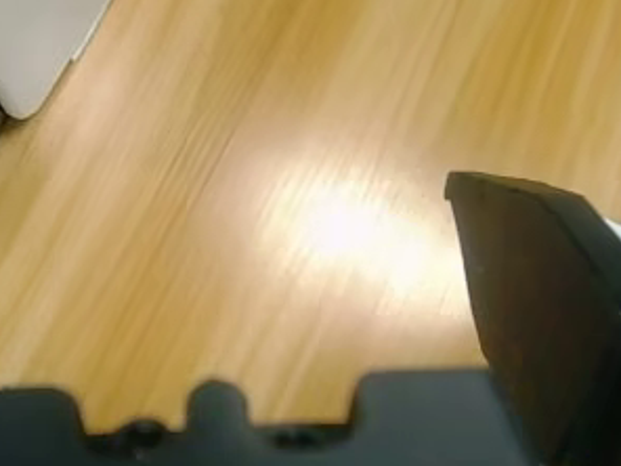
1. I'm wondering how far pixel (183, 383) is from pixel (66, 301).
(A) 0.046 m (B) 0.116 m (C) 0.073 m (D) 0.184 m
(C)
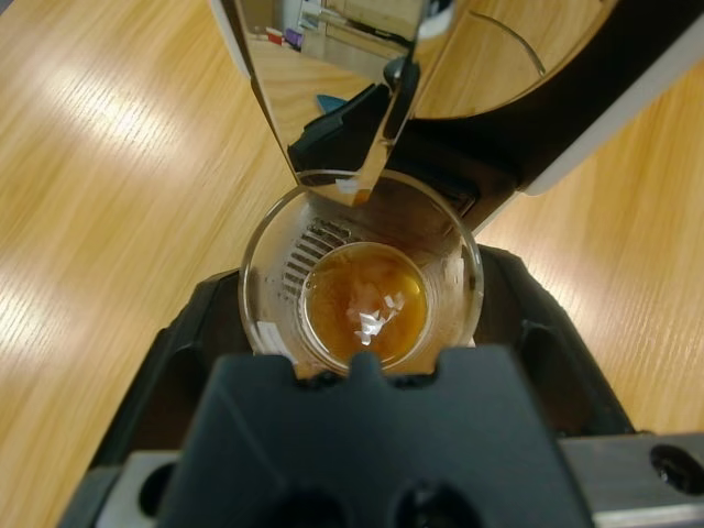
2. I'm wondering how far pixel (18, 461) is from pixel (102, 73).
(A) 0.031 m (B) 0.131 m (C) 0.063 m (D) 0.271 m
(D)
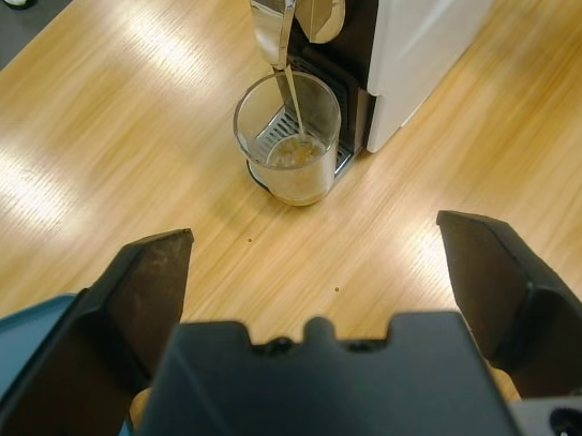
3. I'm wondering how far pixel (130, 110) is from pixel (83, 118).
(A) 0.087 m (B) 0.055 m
(B)
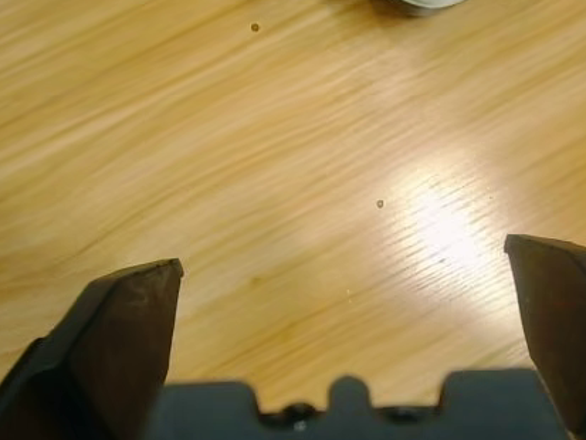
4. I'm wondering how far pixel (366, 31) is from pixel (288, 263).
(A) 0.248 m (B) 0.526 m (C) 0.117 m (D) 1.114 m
(C)
